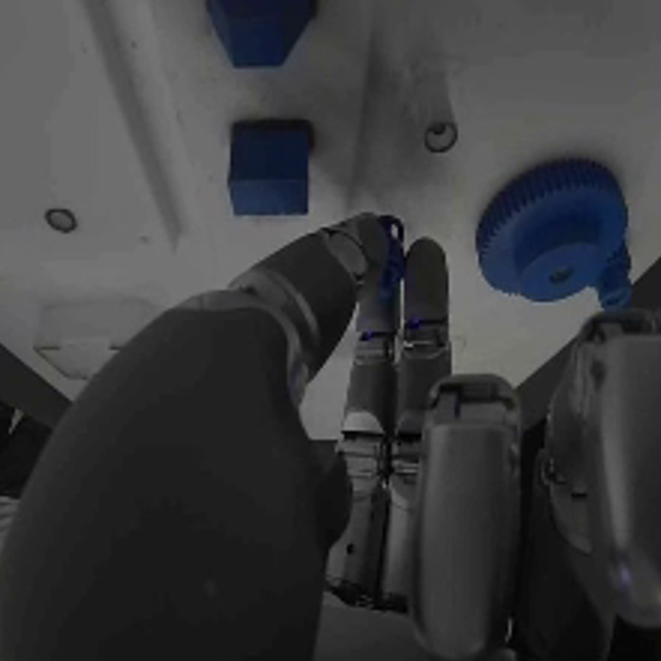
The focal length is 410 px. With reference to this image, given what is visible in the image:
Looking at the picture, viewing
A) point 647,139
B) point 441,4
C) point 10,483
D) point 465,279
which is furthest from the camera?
point 10,483

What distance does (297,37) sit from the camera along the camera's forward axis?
0.08m

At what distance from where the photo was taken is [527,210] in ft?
0.44

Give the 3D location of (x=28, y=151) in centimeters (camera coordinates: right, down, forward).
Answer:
(-9.4, -4.7, 10.2)

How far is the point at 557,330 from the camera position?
0.759ft

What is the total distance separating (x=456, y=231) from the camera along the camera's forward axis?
16.2cm

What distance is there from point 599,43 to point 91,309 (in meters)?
0.23

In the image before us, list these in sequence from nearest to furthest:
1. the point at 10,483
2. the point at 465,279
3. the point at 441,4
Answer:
the point at 441,4
the point at 465,279
the point at 10,483

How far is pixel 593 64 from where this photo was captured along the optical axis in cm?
9.7

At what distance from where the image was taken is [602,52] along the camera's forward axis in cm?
9.4

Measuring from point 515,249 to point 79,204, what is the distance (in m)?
0.16

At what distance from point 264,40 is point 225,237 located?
0.267ft

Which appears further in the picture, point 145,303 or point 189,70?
point 145,303

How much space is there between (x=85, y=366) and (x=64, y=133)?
14.1 centimetres

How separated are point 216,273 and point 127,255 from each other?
1.61 inches

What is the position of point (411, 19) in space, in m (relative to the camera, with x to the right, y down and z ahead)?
(0.021, -0.064, 0.093)

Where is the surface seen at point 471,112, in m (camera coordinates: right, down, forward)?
(0.043, -0.054, 0.116)

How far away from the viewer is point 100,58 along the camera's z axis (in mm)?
85

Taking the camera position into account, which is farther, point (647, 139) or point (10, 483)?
point (10, 483)

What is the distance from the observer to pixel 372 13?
0.08 metres

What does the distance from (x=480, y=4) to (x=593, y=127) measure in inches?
2.24

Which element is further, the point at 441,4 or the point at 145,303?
the point at 145,303

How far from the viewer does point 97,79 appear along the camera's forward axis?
8.9 centimetres
